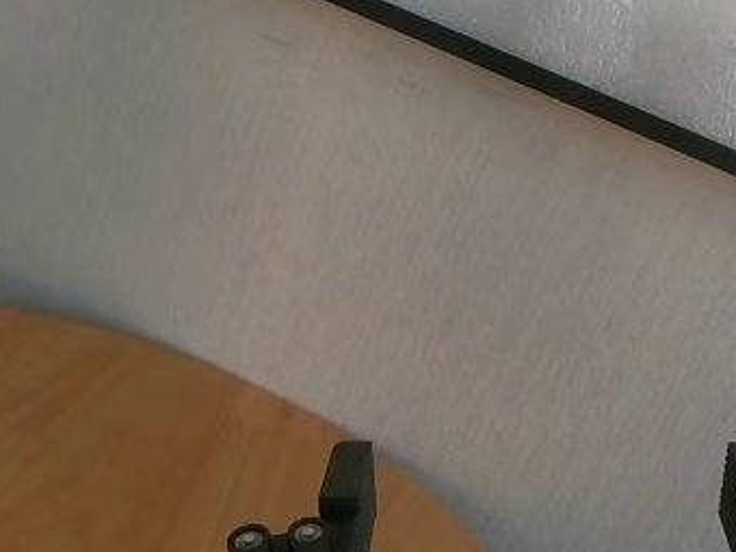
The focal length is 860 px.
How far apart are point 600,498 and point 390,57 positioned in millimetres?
281

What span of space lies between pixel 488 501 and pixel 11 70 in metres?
0.391

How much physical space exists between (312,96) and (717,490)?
0.320 m

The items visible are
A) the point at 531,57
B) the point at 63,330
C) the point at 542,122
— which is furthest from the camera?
the point at 63,330

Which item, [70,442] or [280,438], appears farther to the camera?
[280,438]

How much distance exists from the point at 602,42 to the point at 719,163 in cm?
8.2

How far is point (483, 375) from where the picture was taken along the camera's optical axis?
0.497 metres

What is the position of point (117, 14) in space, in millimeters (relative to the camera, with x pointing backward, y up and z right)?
(-512, 152, -143)

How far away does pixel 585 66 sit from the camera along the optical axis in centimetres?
40.6

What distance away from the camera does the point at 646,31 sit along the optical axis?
391 mm

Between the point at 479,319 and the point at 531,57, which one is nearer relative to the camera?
the point at 531,57

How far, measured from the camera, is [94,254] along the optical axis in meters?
0.567

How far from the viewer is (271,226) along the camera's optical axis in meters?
0.518

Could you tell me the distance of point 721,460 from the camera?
1.512 feet

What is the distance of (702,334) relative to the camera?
0.445m

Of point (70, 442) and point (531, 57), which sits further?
point (70, 442)

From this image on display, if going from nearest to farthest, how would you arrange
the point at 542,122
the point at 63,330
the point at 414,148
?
the point at 542,122 < the point at 414,148 < the point at 63,330

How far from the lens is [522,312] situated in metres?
0.478

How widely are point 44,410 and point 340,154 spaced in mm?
205

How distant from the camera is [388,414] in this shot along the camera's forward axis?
52.7 cm

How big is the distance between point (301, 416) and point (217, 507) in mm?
103

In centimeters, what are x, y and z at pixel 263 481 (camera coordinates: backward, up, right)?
(-47.2, -10.9, -5.4)

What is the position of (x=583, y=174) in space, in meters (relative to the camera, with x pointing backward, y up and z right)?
(-0.443, 0.054, 0.115)
